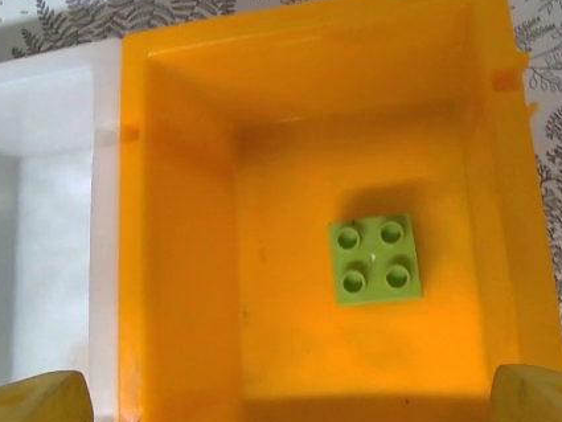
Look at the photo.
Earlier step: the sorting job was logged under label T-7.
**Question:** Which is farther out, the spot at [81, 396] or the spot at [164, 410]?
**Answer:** the spot at [164, 410]

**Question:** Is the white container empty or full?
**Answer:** The visible part looks empty

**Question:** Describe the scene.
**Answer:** An orange plastic bin sits on a surface with a dark leafy pattern, and a green toy brick with four round studs lies inside it. A white container stands beside it on the left. Yellowish gripper fingertips show at the two lower corners.

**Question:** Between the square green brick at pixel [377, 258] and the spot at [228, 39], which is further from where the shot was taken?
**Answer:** the square green brick at pixel [377, 258]

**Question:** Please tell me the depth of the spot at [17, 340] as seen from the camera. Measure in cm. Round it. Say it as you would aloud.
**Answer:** twenty-five centimetres

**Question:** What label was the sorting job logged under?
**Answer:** T-7

